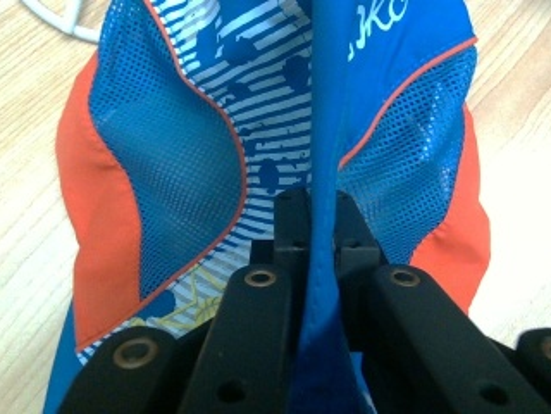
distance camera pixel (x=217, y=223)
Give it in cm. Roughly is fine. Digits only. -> 15
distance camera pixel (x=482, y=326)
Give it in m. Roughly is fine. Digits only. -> 0.16
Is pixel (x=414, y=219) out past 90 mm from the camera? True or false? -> True
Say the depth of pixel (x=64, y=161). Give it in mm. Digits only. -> 160
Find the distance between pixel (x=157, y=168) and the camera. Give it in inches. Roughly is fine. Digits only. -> 6
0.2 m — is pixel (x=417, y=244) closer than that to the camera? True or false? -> True
